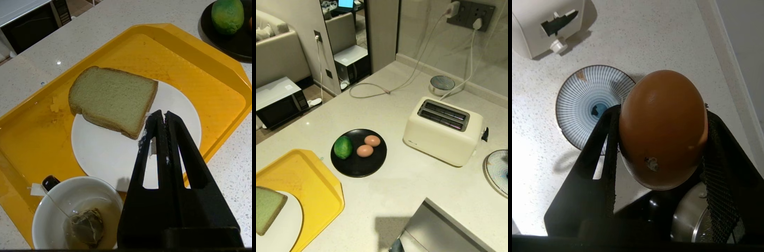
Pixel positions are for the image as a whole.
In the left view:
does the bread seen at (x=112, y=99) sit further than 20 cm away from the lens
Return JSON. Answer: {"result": true}
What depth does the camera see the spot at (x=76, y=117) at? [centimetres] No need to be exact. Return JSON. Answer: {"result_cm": 38}
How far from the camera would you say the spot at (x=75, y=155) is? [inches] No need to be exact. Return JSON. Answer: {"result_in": 14}
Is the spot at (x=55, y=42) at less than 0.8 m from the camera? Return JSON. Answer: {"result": true}
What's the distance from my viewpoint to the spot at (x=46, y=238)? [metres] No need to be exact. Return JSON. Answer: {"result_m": 0.24}
